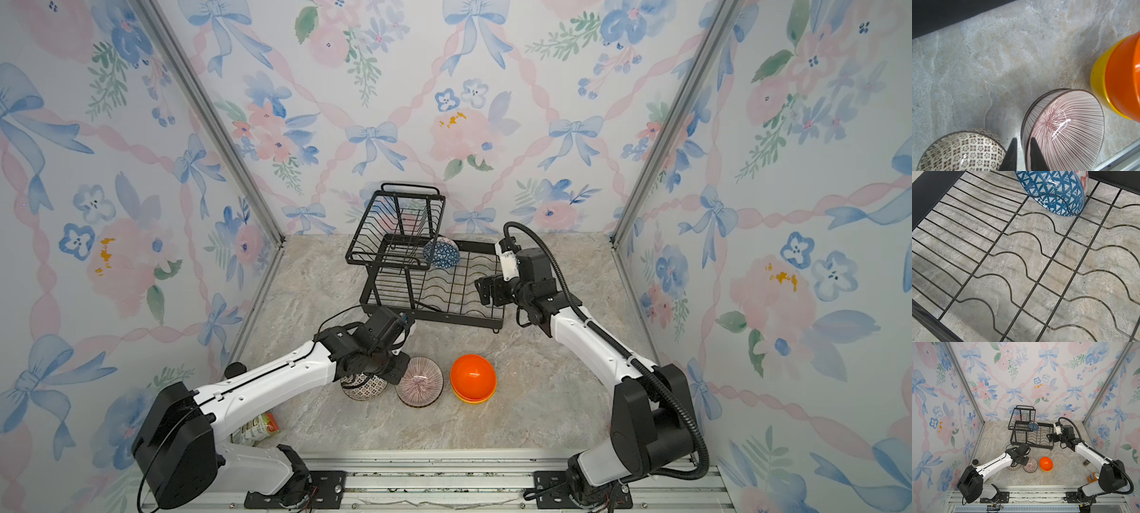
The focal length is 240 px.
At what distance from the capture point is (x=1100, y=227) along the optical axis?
0.304 m

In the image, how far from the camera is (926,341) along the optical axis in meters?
0.348

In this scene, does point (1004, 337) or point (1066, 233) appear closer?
point (1004, 337)

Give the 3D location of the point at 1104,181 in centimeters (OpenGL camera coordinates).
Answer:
(11.6, 10.3, -33.2)

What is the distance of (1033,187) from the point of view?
36.5 cm

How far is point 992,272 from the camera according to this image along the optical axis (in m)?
0.353

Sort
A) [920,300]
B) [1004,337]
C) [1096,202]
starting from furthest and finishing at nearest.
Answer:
[920,300] → [1096,202] → [1004,337]

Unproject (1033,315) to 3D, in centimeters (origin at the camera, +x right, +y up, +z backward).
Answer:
(1.2, -7.0, -30.4)

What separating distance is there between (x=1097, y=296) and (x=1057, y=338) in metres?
0.066

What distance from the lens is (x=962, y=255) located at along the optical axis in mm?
389

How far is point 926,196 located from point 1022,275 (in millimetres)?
204

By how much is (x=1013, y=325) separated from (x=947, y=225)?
21.1 centimetres

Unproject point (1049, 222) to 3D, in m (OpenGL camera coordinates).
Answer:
(0.037, 0.048, -0.357)

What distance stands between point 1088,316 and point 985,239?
19.8 centimetres

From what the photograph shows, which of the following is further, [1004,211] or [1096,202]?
[1004,211]

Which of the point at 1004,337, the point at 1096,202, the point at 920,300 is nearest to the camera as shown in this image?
the point at 1004,337

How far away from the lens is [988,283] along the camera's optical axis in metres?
0.348

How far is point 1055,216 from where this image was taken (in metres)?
0.358

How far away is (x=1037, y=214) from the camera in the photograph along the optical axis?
0.373m

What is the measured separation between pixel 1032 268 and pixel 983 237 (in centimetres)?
9.8

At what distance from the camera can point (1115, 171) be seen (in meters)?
0.308

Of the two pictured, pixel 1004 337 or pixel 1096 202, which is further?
pixel 1096 202
